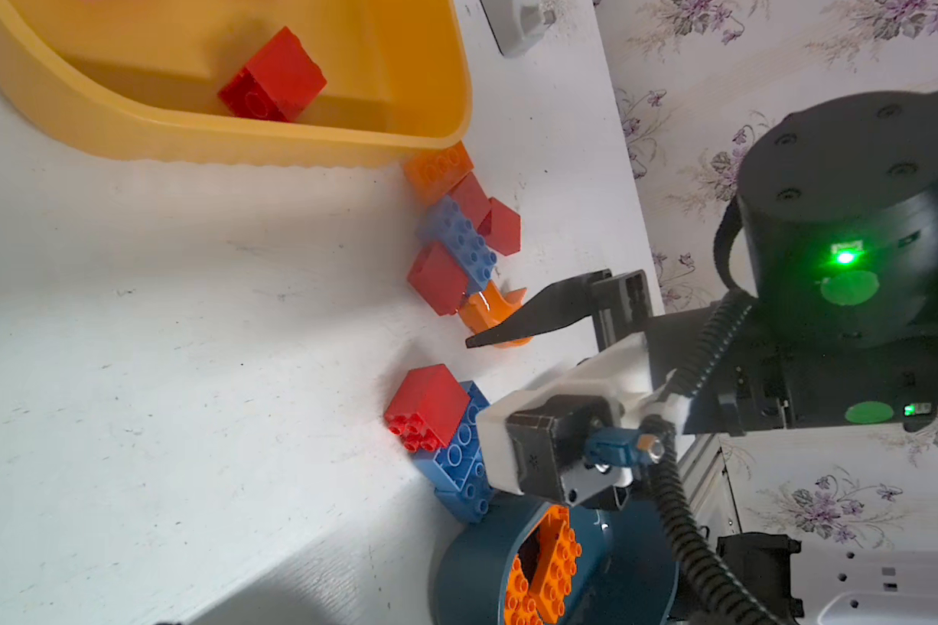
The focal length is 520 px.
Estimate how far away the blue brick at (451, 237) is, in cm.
36.5
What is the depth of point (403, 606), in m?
0.31
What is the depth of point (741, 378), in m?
0.22
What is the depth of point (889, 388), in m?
0.19
